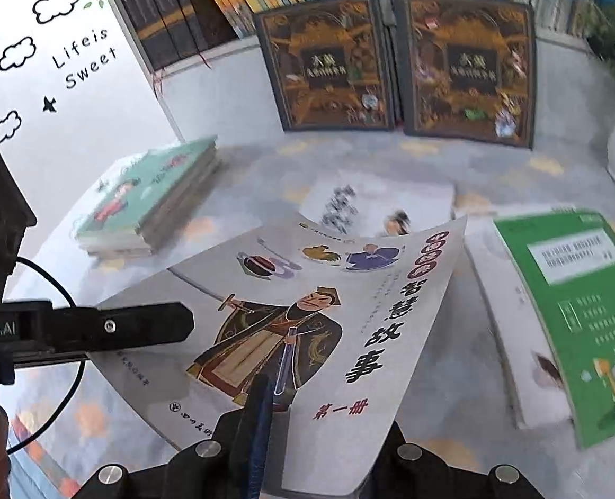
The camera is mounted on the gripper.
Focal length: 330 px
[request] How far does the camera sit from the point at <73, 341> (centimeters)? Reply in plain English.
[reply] Along the camera's viewing axis, the point at <73, 341> is 9.7 cm out.
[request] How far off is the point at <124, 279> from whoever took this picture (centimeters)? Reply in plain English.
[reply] Measured from the camera, the point at <124, 279> is 38.6 cm away.
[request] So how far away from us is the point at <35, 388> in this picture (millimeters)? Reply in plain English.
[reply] Relative to the camera, the point at <35, 388> sits at a depth of 297 mm.
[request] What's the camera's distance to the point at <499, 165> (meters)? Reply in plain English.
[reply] The point at <499, 165> is at a depth of 0.374 m.
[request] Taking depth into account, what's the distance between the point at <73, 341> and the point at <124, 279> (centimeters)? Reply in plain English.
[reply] Taking depth into account, the point at <73, 341> and the point at <124, 279> are 32.7 cm apart.
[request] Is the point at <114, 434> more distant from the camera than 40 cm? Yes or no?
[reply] no
